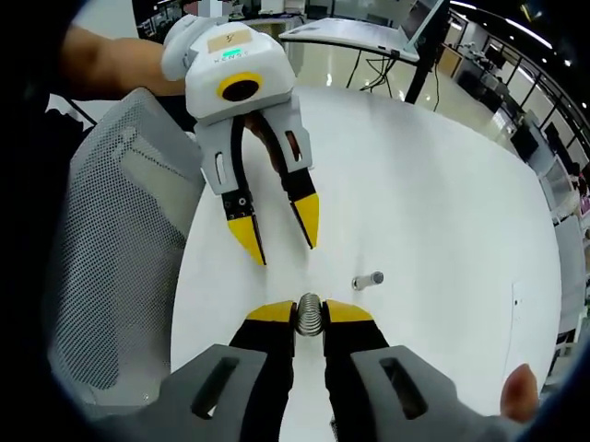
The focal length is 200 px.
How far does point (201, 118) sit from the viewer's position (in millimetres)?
107

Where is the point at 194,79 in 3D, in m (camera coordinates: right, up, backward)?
(-0.055, 0.071, -0.070)

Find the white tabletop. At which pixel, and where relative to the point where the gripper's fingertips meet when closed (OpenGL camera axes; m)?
(433, 184), offset (0.216, 0.119, -0.146)

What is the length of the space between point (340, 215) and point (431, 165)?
21.5 cm

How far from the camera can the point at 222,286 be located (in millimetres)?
199

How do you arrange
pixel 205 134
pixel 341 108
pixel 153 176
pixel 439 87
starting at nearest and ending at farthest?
pixel 205 134, pixel 153 176, pixel 341 108, pixel 439 87

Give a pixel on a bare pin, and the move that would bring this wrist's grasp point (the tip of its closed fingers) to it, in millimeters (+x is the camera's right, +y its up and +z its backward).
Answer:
[369,281], offset (55, 7, -33)

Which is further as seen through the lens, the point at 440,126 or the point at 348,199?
the point at 440,126

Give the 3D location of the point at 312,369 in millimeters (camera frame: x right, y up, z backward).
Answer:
(12, -161, -162)

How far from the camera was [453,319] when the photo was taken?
18.1 cm

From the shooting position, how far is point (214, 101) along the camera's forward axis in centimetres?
9.3

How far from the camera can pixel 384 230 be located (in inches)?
9.21

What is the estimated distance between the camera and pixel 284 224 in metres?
0.234

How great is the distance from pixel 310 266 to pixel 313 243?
0.053 metres

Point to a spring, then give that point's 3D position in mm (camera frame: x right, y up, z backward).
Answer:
(311, 322), at (5, -60, -101)

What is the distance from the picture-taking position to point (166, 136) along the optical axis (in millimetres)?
192

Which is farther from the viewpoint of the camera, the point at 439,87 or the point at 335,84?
the point at 439,87

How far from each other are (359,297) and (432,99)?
2.960m

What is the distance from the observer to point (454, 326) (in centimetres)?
17.6

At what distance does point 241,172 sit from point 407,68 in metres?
3.696
